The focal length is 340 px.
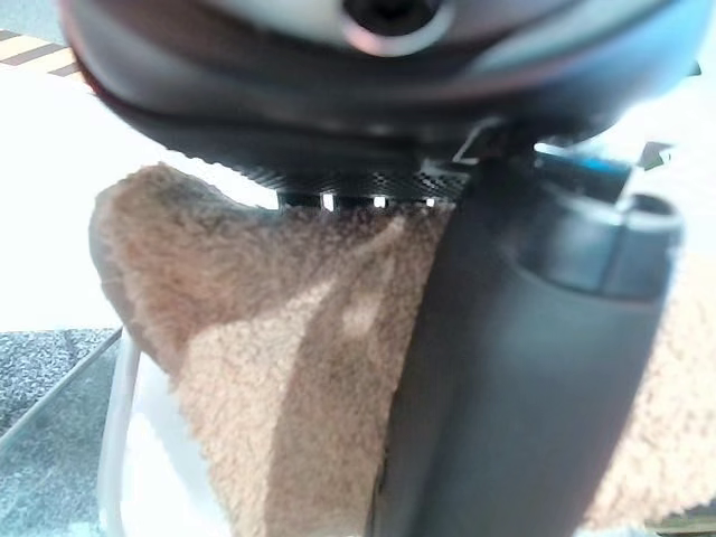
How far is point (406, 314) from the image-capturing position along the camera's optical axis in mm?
81

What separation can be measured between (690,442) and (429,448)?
55 mm

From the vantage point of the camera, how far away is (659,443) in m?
0.070

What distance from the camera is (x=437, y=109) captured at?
0.182 ft

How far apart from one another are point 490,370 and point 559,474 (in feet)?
0.089

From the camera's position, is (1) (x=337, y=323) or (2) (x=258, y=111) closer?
(2) (x=258, y=111)

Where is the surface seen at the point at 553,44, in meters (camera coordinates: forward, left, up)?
(0.045, -0.024, 0.031)

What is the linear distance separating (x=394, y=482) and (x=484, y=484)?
21mm

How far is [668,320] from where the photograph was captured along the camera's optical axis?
0.067 m

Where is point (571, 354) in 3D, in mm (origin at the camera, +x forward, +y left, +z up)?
(61, -36, -13)

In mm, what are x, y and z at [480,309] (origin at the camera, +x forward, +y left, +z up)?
(65, -20, -6)

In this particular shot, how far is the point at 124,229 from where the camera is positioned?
82 millimetres

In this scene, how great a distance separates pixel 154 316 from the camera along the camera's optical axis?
0.086 metres

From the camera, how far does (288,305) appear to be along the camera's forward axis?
0.088 m

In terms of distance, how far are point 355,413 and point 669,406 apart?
6.8cm

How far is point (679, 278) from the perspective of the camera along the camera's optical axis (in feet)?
0.213

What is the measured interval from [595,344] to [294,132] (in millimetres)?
67

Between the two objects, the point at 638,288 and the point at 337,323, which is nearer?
the point at 638,288

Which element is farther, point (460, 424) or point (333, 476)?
point (333, 476)

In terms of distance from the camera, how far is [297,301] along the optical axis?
87 mm

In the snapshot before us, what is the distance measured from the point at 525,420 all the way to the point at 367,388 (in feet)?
0.117
